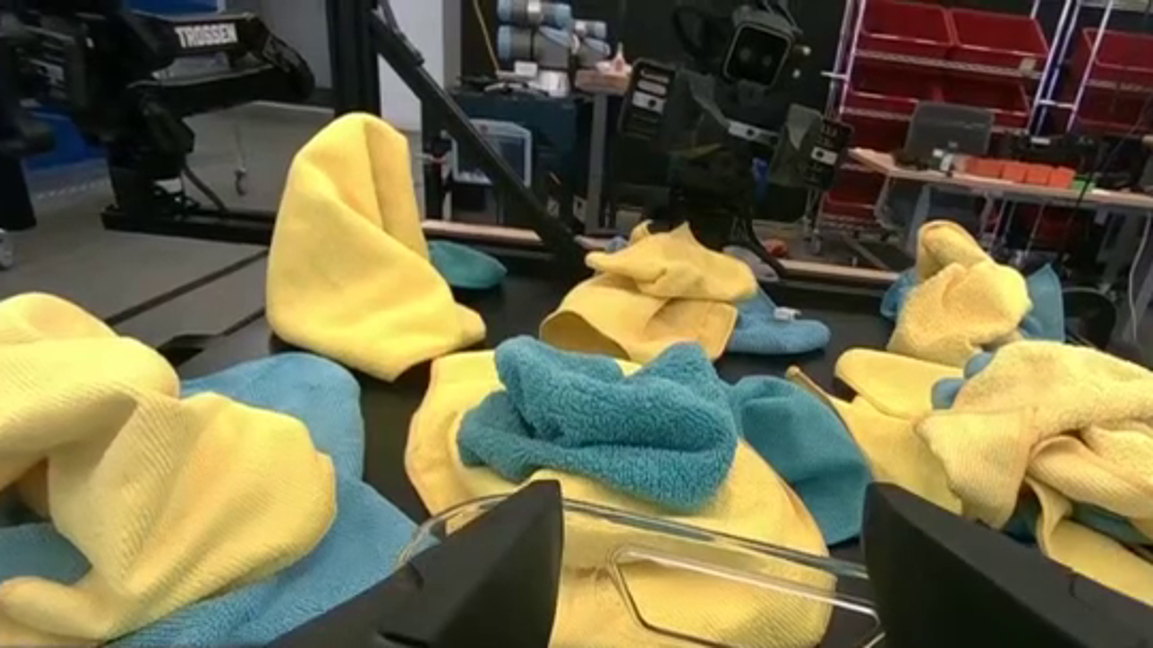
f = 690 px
**Given that the teal towel seen at (x=634, y=429) won't move, must the yellow cloth seen at (x=363, y=308) go left or right to reach it?
a. left
b. right**
b

**i need to know: does the yellow towel seen at (x=657, y=299) go farther from the camera or closer to the camera when it's moved to the teal towel seen at (x=634, y=429)?
a. farther
b. closer**
b

**i need to know: does the yellow cloth seen at (x=363, y=308) go farther from the camera or closer to the camera when it's moved to the teal towel seen at (x=634, y=429)?
a. farther
b. closer**
b

**Does the yellow cloth seen at (x=363, y=308) come in wider than 7 cm?
a. No
b. Yes**
b

**Taking the yellow cloth seen at (x=363, y=308) as reference, does the yellow towel seen at (x=657, y=299) lie to the right or left of it in the picture?
a. left
b. right**
b

